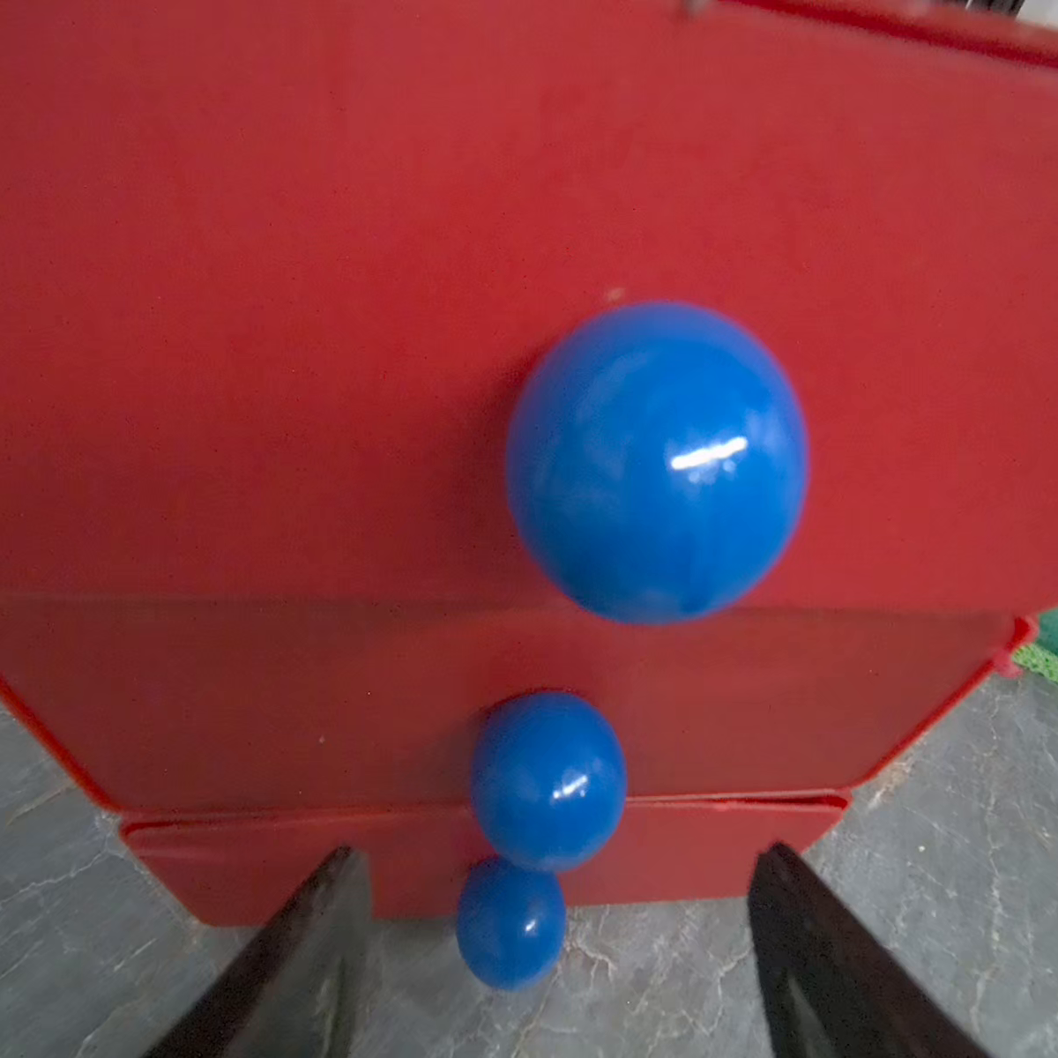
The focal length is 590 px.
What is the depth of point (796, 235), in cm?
6.0
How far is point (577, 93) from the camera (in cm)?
5.1
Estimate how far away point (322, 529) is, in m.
0.08
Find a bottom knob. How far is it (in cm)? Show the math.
Pixel: (510, 920)
Edge pixels: (456, 910), (562, 944)
Size in pixels = sqrt((562 - 456)^2 + (944 - 910)^2) = 111 px
True size ≈ 2.9 cm
Depth = focal length * true size / size in pixels = 590 * 2.9 / 111 = 15.4 cm
